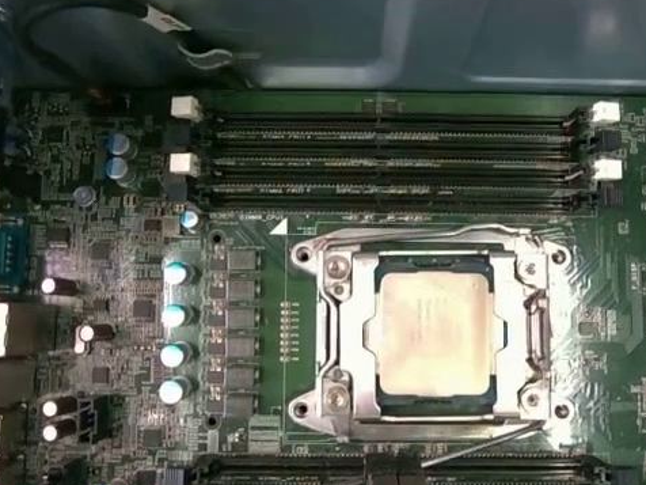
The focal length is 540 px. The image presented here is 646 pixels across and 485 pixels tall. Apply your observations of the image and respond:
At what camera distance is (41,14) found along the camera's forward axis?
0.154 metres

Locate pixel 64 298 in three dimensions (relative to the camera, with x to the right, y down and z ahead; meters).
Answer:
(-0.094, 0.020, 0.201)

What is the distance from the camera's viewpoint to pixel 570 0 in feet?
0.483

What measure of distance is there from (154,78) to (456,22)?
11.0cm

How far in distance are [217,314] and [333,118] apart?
83 mm

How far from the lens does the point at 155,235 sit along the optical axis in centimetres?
20.2

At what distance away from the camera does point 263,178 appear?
200 millimetres

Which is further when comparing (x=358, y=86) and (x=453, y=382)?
(x=358, y=86)

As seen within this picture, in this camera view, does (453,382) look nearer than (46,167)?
Yes

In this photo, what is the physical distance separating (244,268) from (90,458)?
0.088 metres

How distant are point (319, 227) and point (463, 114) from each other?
68mm

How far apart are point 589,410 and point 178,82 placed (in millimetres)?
193

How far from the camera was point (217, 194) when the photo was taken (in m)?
0.199

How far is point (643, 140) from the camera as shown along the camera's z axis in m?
0.198

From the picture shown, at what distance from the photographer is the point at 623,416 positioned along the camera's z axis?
0.607 ft

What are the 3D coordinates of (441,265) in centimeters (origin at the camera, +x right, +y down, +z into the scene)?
(4.3, 0.8, 19.2)

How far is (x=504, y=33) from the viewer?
0.166 m

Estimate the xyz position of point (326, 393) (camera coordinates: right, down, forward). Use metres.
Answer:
(0.001, 0.052, 0.186)

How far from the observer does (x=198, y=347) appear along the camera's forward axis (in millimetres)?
196

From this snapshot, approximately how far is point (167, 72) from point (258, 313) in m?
0.092
